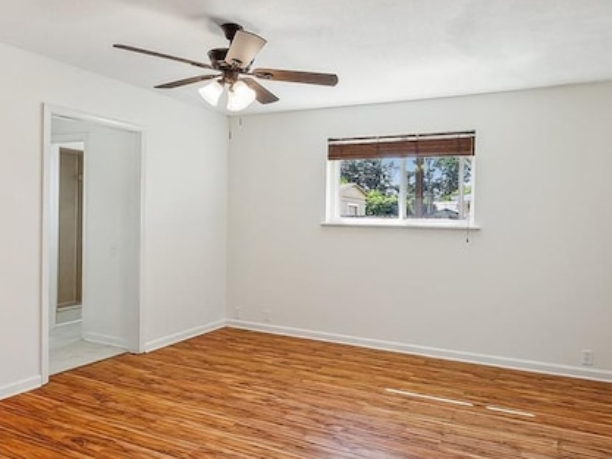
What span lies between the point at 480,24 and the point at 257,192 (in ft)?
10.5

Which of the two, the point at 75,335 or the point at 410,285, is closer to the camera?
the point at 410,285

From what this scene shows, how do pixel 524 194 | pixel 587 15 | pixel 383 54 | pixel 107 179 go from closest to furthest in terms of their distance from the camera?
pixel 587 15, pixel 383 54, pixel 524 194, pixel 107 179

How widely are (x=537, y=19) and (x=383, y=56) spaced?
1061 millimetres

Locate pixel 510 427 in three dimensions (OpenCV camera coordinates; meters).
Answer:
(1.30, 1.26, 2.83)

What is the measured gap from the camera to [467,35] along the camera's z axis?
2.84 meters

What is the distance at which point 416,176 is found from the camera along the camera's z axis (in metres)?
4.52

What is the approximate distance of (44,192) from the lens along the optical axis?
12.1 feet

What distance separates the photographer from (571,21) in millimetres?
2568

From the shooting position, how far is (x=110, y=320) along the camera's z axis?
190 inches

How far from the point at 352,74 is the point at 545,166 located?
1843 millimetres

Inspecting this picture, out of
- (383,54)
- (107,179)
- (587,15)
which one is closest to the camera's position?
(587,15)

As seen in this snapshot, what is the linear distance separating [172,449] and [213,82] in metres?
2.18

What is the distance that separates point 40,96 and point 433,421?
368 centimetres

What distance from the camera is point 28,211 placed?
3602mm

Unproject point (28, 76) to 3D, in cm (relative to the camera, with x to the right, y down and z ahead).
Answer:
(-202, -112, 354)

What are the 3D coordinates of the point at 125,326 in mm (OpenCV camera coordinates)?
(-1756, 950, 4680)

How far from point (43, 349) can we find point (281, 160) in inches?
111

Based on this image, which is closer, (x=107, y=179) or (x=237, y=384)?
(x=237, y=384)

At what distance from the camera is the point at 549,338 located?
384cm

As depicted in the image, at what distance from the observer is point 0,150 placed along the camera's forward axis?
341cm

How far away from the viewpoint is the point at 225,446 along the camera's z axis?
2.69 meters

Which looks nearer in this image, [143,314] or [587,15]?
[587,15]
